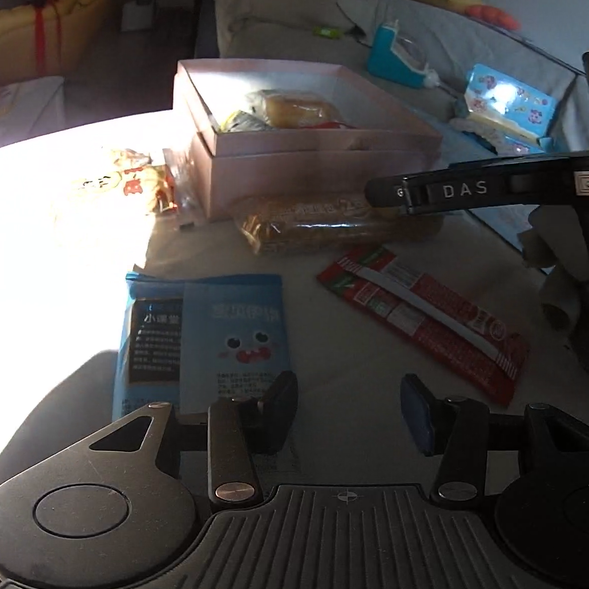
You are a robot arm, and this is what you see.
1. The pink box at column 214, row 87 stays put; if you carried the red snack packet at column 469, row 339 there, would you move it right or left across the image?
left
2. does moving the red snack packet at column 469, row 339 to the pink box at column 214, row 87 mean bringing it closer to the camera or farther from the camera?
farther
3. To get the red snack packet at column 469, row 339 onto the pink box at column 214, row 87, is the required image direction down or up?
up
